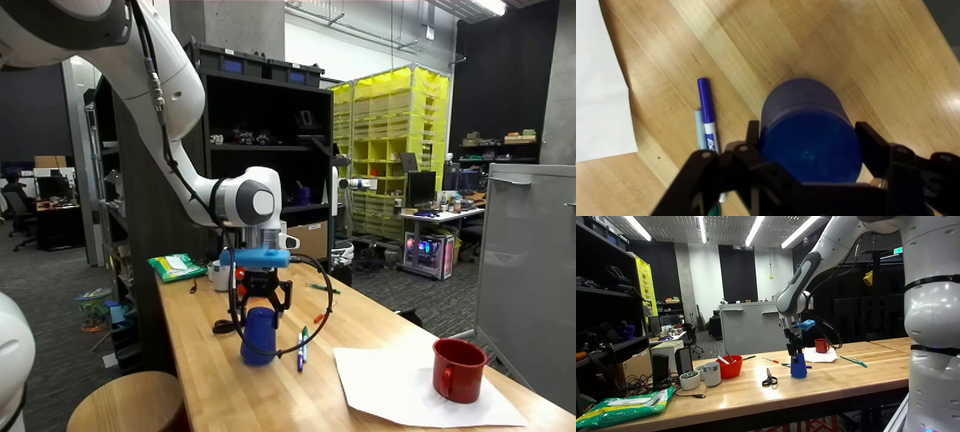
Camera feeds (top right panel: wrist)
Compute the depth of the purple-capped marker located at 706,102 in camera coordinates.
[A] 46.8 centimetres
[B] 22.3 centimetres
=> B
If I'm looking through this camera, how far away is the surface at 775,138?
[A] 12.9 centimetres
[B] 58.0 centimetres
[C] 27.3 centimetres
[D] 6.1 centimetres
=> A
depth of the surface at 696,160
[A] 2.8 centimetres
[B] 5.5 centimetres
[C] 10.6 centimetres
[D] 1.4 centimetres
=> C
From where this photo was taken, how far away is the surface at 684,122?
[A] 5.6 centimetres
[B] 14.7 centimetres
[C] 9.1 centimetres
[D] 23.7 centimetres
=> D
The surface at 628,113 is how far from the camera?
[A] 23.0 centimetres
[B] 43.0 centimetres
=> A
